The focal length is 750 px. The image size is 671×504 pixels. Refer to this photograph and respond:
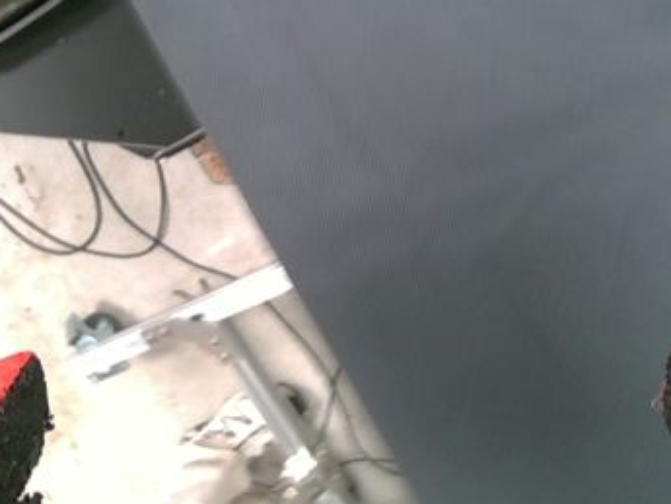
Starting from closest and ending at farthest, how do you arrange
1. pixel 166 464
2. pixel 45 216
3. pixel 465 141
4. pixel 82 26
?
pixel 465 141 → pixel 82 26 → pixel 45 216 → pixel 166 464

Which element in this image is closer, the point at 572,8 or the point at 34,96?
the point at 572,8

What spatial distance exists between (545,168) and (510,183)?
0.011 meters

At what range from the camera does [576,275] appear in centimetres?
24.4

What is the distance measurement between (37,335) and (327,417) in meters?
0.650

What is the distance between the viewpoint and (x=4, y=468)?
0.273 ft

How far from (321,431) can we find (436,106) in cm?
131.9

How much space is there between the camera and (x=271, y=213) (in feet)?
0.838

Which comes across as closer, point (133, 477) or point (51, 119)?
point (51, 119)

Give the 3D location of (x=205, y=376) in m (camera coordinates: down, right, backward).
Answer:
(0.248, -0.263, -1.520)

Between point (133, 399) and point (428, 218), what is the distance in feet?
4.819

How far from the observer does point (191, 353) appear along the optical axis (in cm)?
150.5

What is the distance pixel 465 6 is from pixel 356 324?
113 mm

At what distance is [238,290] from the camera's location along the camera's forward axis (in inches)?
47.00

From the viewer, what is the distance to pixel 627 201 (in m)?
0.231

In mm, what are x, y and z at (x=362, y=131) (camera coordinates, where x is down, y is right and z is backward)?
(-38, 8, -237)

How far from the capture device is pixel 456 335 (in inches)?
10.28

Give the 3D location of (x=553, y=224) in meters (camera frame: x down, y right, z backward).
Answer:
(-0.009, 0.068, -0.238)

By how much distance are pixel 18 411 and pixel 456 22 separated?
17.2 centimetres

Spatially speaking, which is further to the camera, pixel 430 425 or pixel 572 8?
pixel 430 425

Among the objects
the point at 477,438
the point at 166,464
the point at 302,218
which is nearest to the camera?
the point at 302,218

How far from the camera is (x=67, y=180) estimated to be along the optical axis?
140.6 centimetres

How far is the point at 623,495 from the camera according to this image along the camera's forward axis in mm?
275
